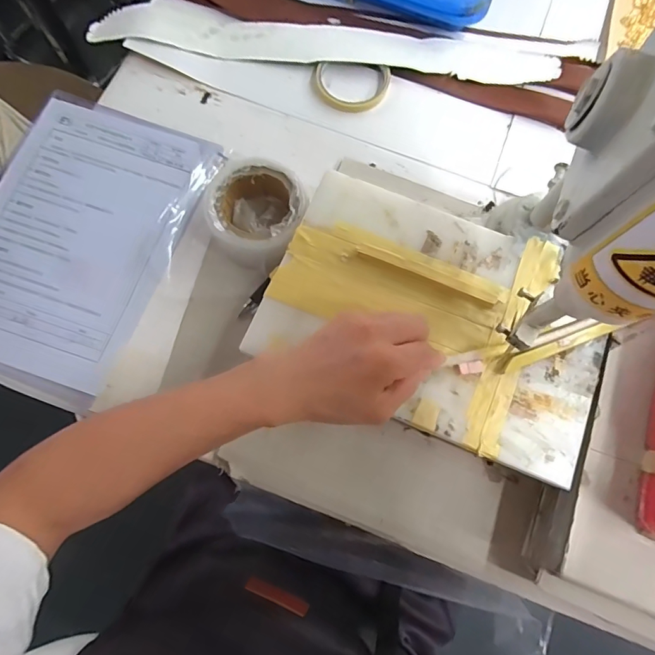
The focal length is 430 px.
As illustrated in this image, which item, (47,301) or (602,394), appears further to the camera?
(47,301)

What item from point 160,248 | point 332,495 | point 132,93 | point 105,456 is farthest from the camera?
point 132,93

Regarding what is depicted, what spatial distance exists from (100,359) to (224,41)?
39.9 cm

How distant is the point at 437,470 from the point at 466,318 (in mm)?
148

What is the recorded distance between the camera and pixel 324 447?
1.357 ft

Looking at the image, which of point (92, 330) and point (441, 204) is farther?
point (441, 204)

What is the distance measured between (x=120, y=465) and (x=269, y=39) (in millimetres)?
503

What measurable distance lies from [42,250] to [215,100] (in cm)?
25.6

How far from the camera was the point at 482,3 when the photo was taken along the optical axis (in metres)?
0.503

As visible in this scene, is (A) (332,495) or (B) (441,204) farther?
(B) (441,204)

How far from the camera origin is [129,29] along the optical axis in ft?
1.678

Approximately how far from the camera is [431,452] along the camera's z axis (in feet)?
1.373

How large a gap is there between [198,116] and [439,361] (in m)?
0.394

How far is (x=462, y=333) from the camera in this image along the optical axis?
0.386m

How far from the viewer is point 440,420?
36.6cm

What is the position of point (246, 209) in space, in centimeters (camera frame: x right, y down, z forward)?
(-8.7, -12.7, 46.6)

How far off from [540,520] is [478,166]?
0.375 metres

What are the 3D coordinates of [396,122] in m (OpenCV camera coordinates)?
(0.080, -0.240, 0.507)

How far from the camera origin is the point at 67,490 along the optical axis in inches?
12.43

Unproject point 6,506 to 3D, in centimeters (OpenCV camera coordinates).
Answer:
(-23.0, 12.8, 31.0)

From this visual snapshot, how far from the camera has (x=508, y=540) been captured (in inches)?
15.62

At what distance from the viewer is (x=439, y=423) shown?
365 millimetres

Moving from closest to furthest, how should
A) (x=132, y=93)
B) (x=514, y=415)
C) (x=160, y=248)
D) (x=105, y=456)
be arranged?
(x=105, y=456)
(x=514, y=415)
(x=160, y=248)
(x=132, y=93)
